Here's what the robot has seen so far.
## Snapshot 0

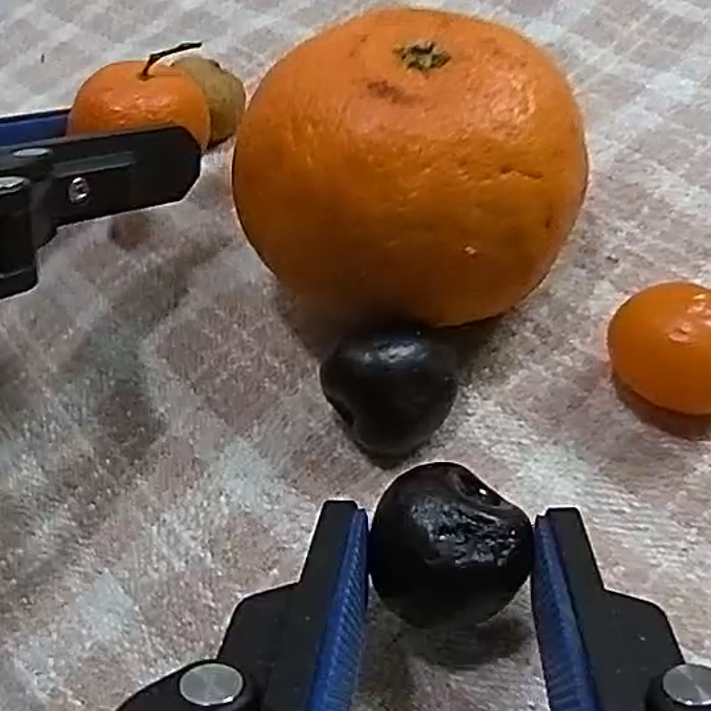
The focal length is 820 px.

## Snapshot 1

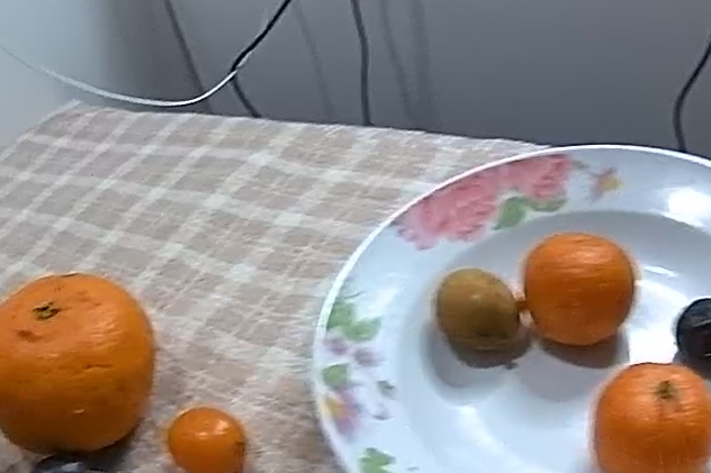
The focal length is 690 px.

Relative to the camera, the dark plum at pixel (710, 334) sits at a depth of 201 millimeters.
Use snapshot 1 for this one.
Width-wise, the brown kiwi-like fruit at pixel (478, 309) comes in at 29 millimeters.
